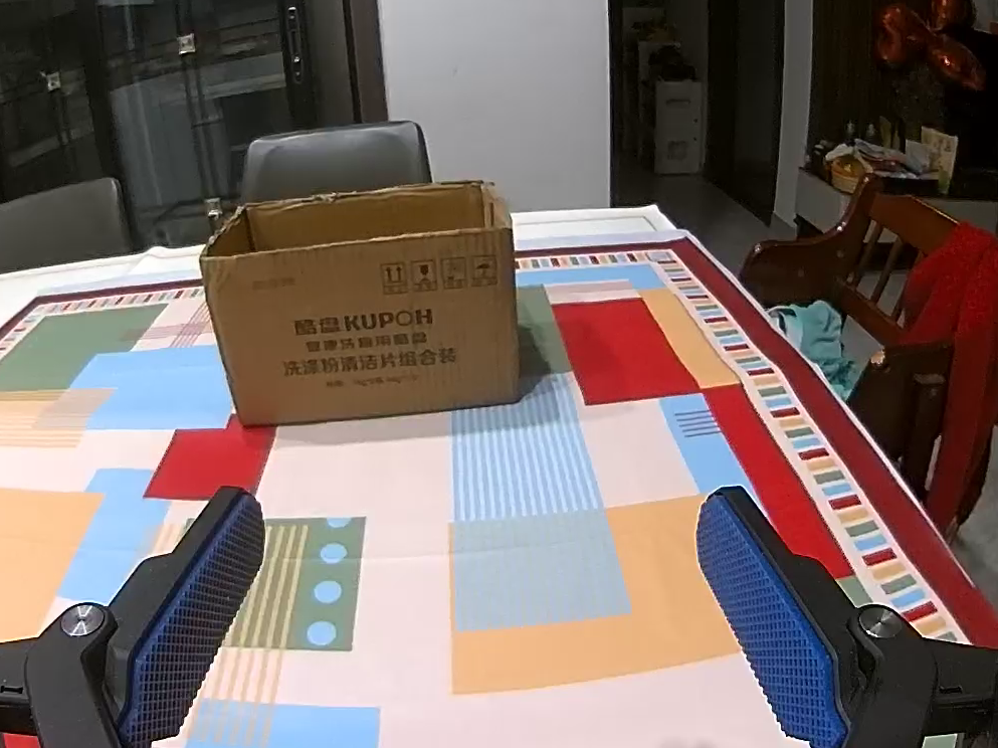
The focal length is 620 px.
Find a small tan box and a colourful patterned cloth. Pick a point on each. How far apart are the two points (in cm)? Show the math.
Small tan box: pixel (362, 302), depth ≈ 44.4 cm
Colourful patterned cloth: pixel (479, 688), depth ≈ 28.0 cm
Offset across the image ≈ 22.0 cm
Depth offset = 44.4 − 28.0 = 16.4 cm
Total distance = √(offset across the image² + depth offset²) = √(22.0² + 16.4²) = 27.4 cm
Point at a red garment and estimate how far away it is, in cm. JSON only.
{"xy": [960, 293], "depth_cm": 60.2}
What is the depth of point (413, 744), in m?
0.251
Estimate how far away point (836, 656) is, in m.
0.064
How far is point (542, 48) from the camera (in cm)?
150.7
